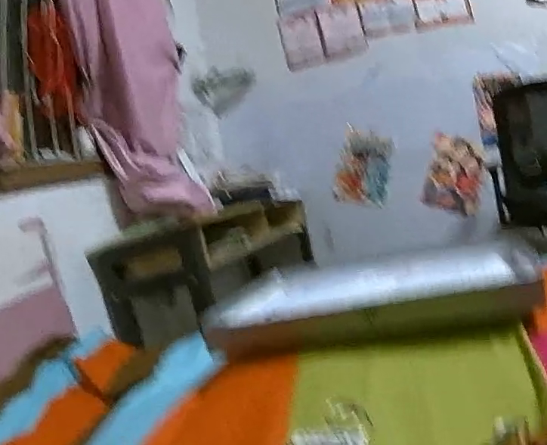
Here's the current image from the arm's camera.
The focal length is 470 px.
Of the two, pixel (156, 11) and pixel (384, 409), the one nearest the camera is pixel (384, 409).
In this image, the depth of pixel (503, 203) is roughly 1.76 meters.
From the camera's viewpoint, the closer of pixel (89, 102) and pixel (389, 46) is pixel (89, 102).
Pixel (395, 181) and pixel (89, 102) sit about 1.45 meters from each other.
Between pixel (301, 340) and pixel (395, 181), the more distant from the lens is pixel (395, 181).
